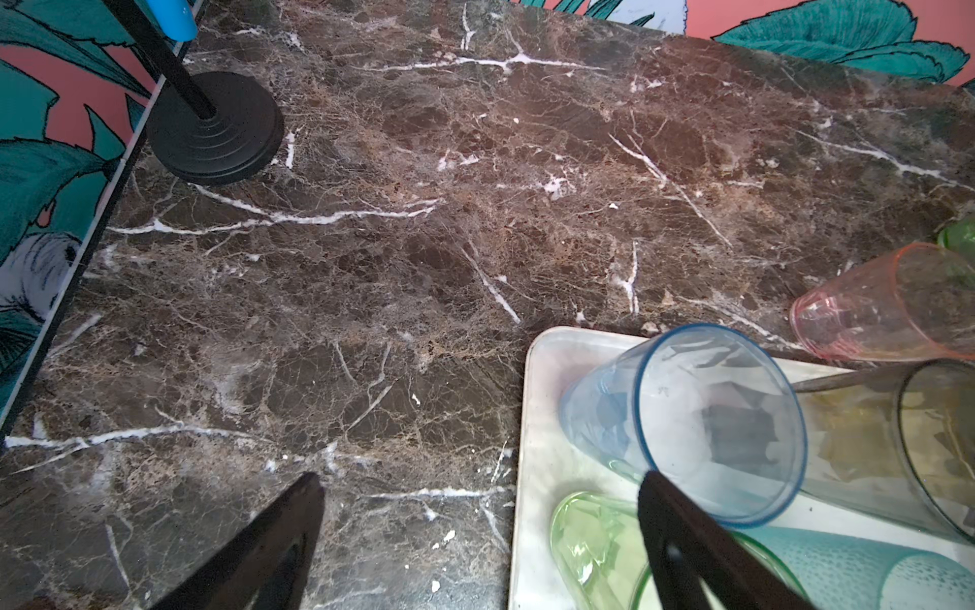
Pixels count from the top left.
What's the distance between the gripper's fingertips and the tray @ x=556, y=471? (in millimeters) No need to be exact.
204
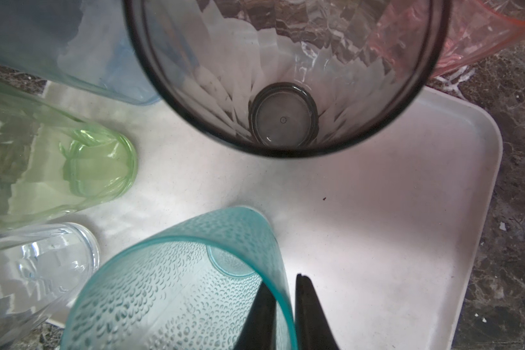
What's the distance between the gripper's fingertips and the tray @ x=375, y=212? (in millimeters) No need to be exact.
126
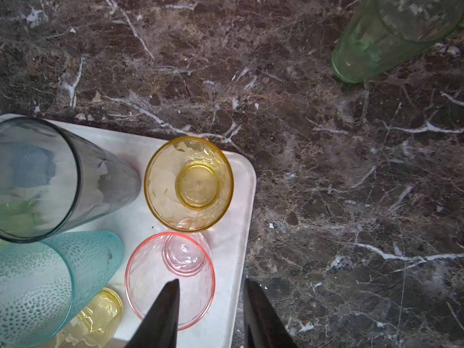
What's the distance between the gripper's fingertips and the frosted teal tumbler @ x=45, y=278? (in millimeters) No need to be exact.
216
